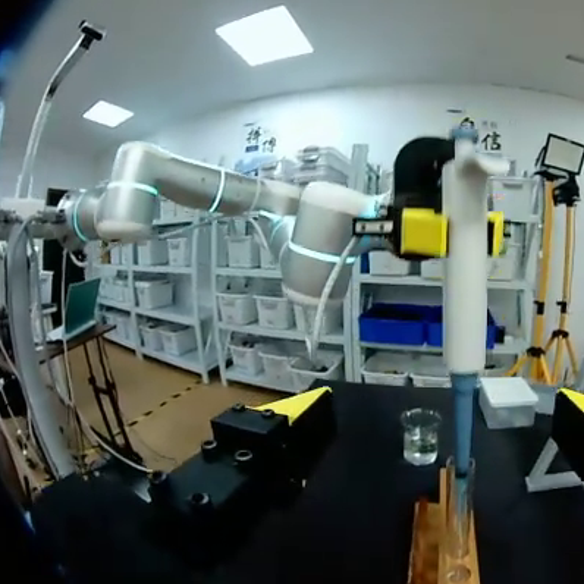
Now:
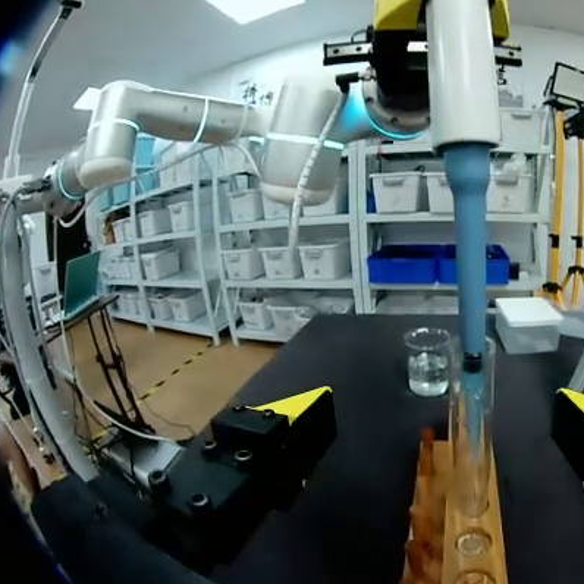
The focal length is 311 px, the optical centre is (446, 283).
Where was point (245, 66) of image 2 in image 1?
[251, 107]
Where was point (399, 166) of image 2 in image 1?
hidden
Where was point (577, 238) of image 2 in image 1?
[562, 303]
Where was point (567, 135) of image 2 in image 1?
[556, 202]
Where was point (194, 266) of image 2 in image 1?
[187, 301]
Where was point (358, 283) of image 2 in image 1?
[349, 340]
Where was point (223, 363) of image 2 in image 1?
[211, 400]
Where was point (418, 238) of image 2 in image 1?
[408, 298]
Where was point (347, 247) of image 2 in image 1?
[339, 303]
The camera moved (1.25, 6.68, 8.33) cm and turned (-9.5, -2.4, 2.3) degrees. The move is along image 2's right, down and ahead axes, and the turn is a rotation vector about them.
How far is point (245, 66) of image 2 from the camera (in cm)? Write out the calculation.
Same point in image 1: (251, 107)
Lens distortion: too large to triangulate
Estimated depth ~ 194.0 cm
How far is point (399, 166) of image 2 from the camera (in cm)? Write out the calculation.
Same point in image 1: hidden, so can't triangulate
Estimated depth ~ 214.5 cm
